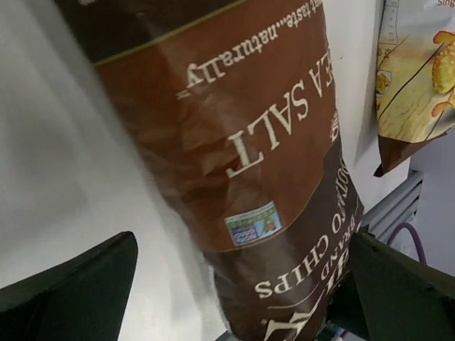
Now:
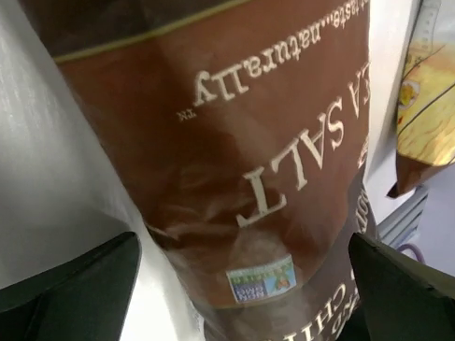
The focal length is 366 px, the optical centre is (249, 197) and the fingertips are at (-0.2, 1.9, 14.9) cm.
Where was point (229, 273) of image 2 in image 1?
[226, 219]
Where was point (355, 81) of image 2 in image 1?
[315, 68]
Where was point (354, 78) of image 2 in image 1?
[314, 65]
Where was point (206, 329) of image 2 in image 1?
[216, 279]
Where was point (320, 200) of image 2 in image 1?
[293, 159]
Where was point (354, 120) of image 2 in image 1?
[318, 98]
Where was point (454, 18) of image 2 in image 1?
[412, 12]
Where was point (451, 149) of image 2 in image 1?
[425, 127]
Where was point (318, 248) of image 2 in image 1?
[296, 197]
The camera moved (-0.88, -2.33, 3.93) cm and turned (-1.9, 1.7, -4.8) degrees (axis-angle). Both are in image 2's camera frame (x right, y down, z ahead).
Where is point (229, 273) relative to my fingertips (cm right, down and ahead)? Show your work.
Same point in image 1: (226, 219)
Lens distortion: small
Corrected for the turn = (226, 219) rotated by (1.9, -1.7, 4.8) degrees = (214, 204)
Parallax in y = 204 - 273 = -69 px
Pixels from centre = 204 - 197 = 7 px
Depth = (focal length * move down - pixels from centre * move ahead) / parallax = (366 * (-2.33) - 7 * 3.93) / (-69) = (-852.78 - 27.51) / (-69) = -880.29 / (-69) = 12.8 cm
Right of the camera = (x - centre x) * depth / focal length = (229 - 249) * 12.8 / 366 = -0.7 cm
Down from the camera = (y - centre y) * depth / focal length = (273 - 197) * 12.8 / 366 = 2.7 cm
Offset = (right, down, depth) - fingertips = (-0.7, 2.7, 12.8) - (-0.2, 1.9, 14.9) = (-0.5, 0.8, -2.1) cm
If I closed now, would that point be between the fingertips? maybe
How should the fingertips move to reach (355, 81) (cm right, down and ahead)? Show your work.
Same point in image 1: (315, 68)
Lens distortion: small
Corrected for the turn = (315, 68) rotated by (1.9, -1.7, 4.8) degrees = (316, 61)
Parallax in x = 316 - 355 = -39 px
Pixels from centre = 316 - 249 = 67 px
Depth = (focal length * move right - pixels from centre * move ahead) / parallax = (366 * (-0.88) - 67 * 3.93) / (-39) = (-322.08 - 263.31) / (-39) = -585.39 / (-39) = 15.0 cm
Right of the camera = (x - centre x) * depth / focal length = (355 - 249) * 15.0 / 366 = 4.3 cm
Down from the camera = (y - centre y) * depth / focal length = (81 - 197) * 15.0 / 366 = -4.8 cm
Offset = (right, down, depth) - fingertips = (4.3, -4.8, 15.0) - (-0.2, 1.9, 14.9) = (4.5, -6.7, 0.1) cm
If I closed now, would that point be between the fingertips? no
